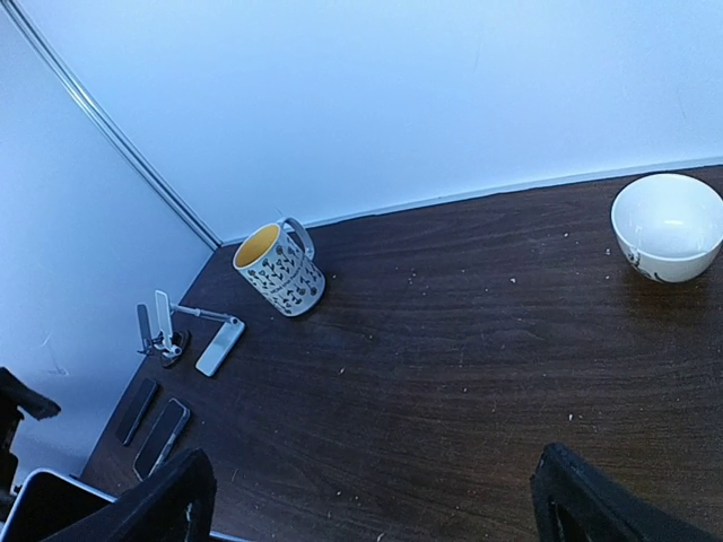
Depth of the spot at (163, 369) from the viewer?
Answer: It's roughly 68.4 cm from the lens.
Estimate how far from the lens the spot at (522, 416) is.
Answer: The depth is 30.0 cm.
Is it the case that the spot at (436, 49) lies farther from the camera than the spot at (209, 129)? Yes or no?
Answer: No
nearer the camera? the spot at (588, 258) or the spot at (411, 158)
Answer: Pretty sure it's the spot at (588, 258).
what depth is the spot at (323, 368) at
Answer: The depth is 46.8 cm.
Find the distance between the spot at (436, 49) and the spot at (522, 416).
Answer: 42.6 cm or so.
